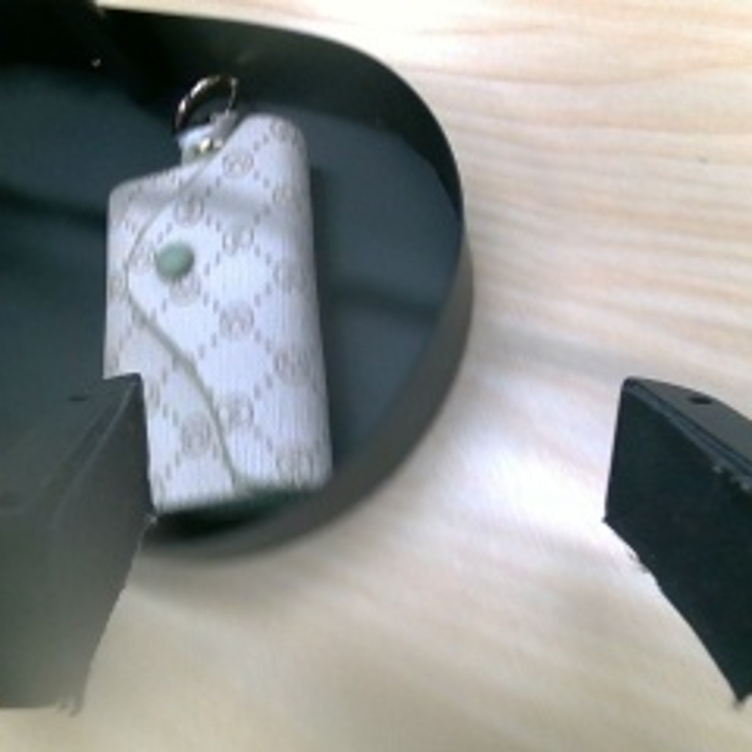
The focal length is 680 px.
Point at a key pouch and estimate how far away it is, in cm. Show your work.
Position in the image: (227, 314)
Edge pixels: (106, 320), (318, 302)
Apparent span = √((318 - 106)² + (320 - 302)²) = 213 px
Actual span ≈ 5.8 cm
Distance = focal length × actual span / apparent span = 680 × 5.8 / 213 = 18.5 cm
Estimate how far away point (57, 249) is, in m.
0.232
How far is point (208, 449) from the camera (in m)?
0.162
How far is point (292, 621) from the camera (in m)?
0.165
